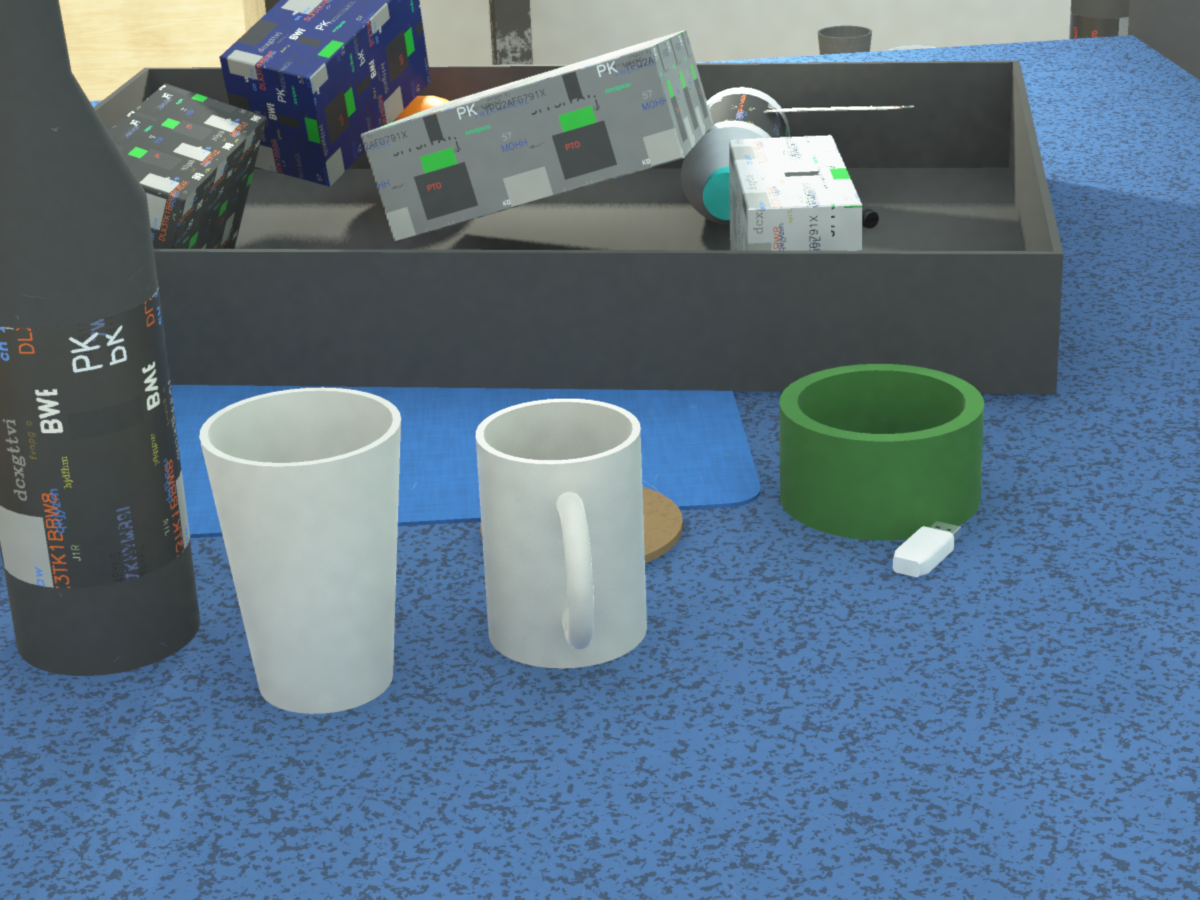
Given the USB stick located at <925, 549> and the cup located at <311, 539>, the farther one from the lens is the USB stick.
In this image, the depth of pixel <759, 194> is roughly 1186 mm.
Going straight from the box located at <326, 79> to the USB stick located at <925, 549> covers 558 mm.
The 3D distance between the mug located at <562, 531> and the cup located at <311, 539> comes to 94 mm.
Of the box located at <326, 79> and the mug located at <562, 531>, the more distant from the viewpoint is the box.
For pixel <661, 12> versus pixel <946, 88>, closer to the camera is pixel <946, 88>.
